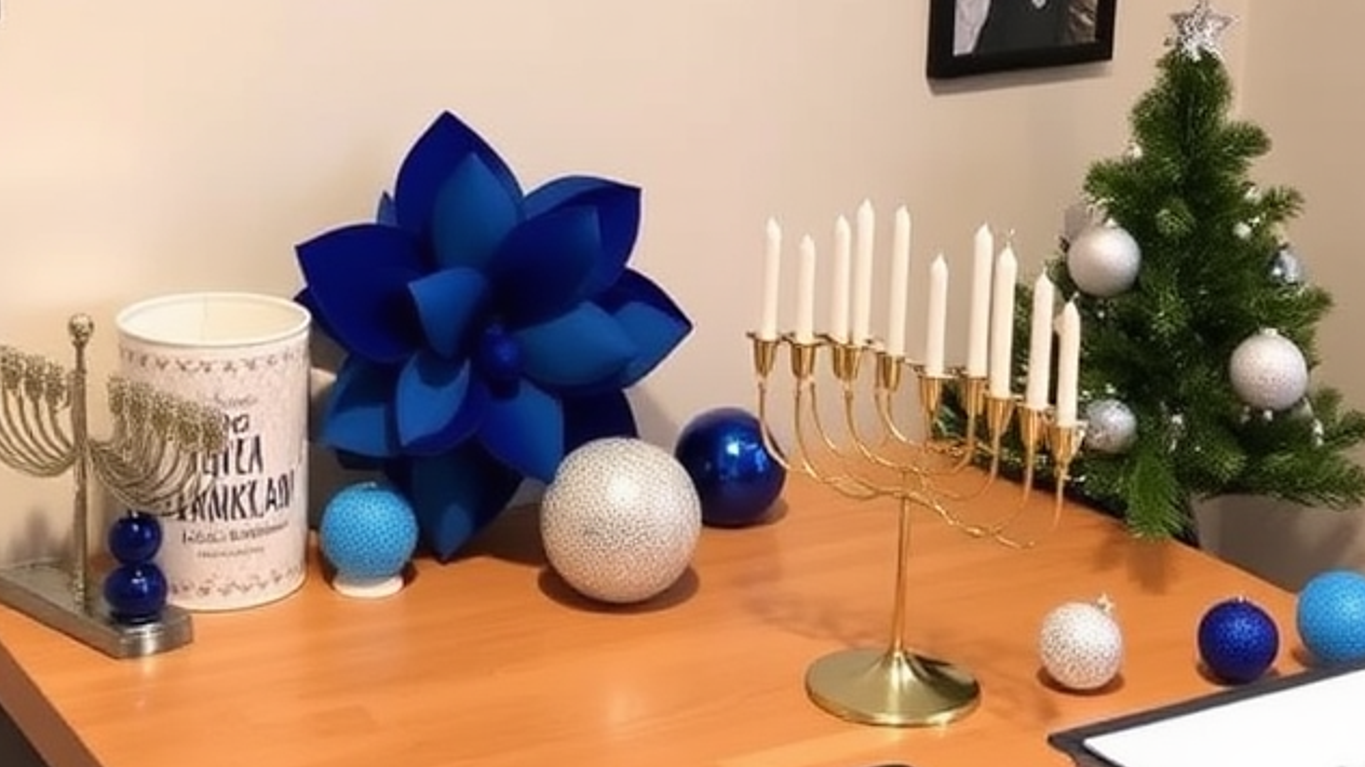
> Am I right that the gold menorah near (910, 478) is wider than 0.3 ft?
Yes
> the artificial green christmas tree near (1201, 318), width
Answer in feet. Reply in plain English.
The estimated width of the artificial green christmas tree near (1201, 318) is 0.5 ft.
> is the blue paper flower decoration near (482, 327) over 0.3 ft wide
Yes
